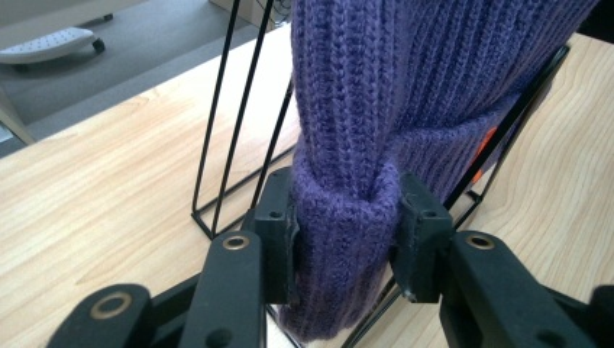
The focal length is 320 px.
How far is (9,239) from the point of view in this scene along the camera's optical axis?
0.25 m

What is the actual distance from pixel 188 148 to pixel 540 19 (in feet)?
0.95

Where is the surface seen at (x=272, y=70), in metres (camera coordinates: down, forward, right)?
(-0.131, 0.396, -0.043)

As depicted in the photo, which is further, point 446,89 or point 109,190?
point 109,190

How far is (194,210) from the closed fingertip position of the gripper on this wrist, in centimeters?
18.2

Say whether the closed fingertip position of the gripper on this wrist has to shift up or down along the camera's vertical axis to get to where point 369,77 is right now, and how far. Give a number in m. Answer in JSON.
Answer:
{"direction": "up", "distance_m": 0.028}

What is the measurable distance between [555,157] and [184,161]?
1.170ft

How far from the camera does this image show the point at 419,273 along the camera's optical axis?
0.231 feet

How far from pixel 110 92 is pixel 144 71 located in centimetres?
17.1

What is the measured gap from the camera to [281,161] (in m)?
0.30

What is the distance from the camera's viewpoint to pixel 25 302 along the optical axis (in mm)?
224

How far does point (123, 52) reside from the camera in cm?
150.2

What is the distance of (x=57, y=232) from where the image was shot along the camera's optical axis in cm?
25.7

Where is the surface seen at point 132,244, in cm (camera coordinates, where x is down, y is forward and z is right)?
(5.6, 25.0, -14.0)

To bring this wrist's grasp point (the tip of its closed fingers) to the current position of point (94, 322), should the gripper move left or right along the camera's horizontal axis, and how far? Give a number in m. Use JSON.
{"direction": "left", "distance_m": 0.043}

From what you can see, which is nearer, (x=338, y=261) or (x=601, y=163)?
(x=338, y=261)

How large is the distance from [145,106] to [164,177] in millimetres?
115

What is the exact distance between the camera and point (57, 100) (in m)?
1.29

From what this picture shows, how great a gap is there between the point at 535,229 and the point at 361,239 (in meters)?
0.25

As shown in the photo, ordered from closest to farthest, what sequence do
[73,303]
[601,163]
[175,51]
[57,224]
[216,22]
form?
[73,303], [57,224], [601,163], [175,51], [216,22]

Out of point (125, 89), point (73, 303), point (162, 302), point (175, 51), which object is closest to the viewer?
point (162, 302)

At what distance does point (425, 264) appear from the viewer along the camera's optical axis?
2.74 inches

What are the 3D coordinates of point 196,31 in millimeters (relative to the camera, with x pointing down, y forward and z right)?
(-741, 1620, -576)

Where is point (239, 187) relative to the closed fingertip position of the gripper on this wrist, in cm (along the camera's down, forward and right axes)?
(0.5, 17.0, -7.0)

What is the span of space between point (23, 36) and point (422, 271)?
4.453 feet

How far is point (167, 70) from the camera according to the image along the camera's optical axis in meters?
1.41

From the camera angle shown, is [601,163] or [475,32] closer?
[475,32]
